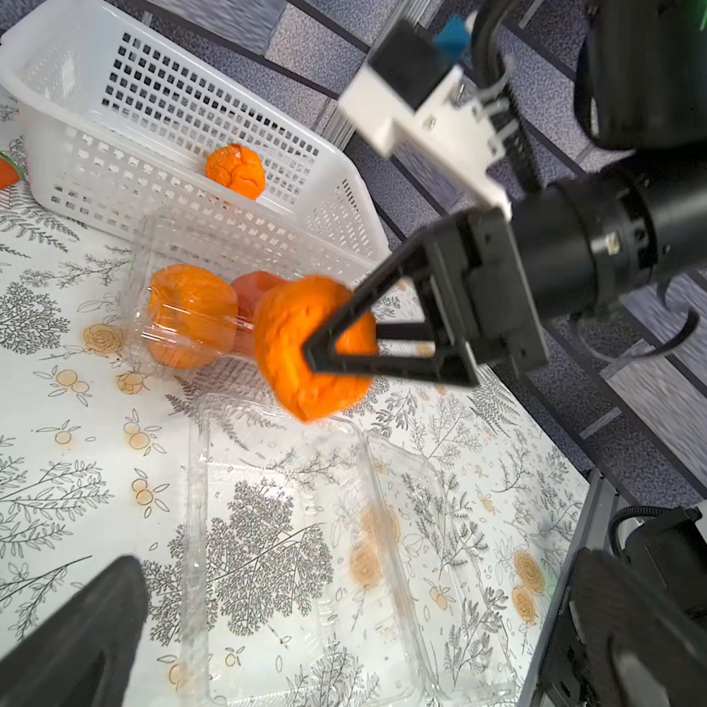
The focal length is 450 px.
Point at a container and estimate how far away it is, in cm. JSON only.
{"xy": [127, 111], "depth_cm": 51.6}
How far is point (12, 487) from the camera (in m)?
0.235
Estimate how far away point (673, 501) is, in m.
0.643
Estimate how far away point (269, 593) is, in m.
0.278
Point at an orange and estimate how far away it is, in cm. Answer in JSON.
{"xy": [193, 309], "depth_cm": 31.8}
